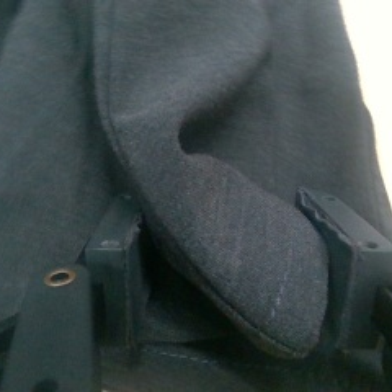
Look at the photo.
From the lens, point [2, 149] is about 11.8 centimeters away.
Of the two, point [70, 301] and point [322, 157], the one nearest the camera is point [70, 301].
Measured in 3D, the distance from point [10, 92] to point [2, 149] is 2.8 centimeters.
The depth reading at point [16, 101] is 12.9 centimeters.
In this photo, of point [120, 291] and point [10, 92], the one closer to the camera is point [120, 291].
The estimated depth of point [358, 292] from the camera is 7.5 centimeters.
